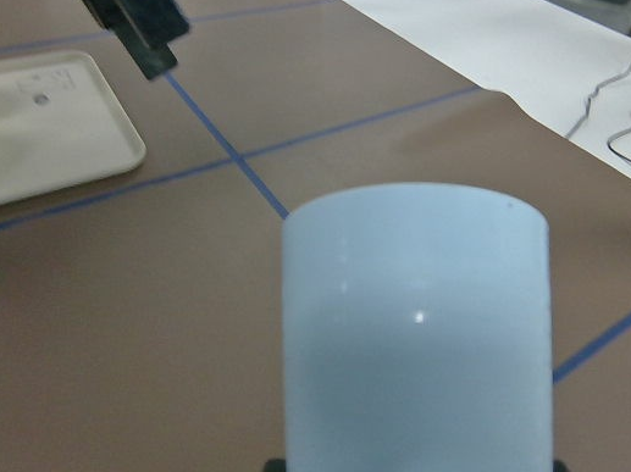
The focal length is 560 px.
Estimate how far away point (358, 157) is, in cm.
67.8
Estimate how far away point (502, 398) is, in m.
0.115
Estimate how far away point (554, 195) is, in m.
0.653
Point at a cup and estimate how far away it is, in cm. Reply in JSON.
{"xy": [416, 294], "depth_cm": 11.4}
